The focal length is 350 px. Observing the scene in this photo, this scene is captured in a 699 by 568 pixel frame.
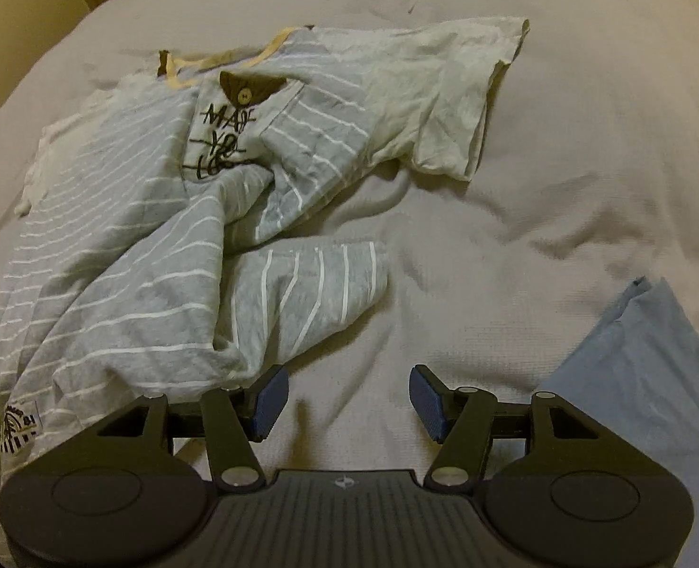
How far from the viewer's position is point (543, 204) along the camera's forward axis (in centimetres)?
22.7

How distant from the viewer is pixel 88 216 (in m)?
0.287

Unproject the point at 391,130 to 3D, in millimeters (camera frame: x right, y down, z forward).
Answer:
(34, -125, 268)

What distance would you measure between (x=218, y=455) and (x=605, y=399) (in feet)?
0.691

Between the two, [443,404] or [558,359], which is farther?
[558,359]

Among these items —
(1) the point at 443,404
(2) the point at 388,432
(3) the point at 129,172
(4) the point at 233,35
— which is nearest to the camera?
(1) the point at 443,404

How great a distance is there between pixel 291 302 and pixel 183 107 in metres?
0.288

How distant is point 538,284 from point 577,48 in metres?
0.240

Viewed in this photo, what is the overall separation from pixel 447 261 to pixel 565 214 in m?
0.103

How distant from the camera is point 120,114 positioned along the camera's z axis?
356mm

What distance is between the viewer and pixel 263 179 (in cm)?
26.6

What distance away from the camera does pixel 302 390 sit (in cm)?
19.3

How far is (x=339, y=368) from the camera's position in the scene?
0.198 m

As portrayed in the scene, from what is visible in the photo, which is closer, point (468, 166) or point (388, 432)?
point (388, 432)

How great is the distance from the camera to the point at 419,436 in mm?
175

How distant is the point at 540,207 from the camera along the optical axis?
228mm

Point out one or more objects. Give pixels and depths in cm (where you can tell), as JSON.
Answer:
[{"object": "bedspread", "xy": [562, 171], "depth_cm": 22.3}, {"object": "pale sleeve", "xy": [463, 100], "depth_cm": 24.6}, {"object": "light blue cloth", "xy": [643, 379], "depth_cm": 16.2}, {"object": "small printed label", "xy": [18, 427]}]

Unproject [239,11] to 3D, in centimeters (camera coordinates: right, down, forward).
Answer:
(-17.3, -43.9, 42.2)
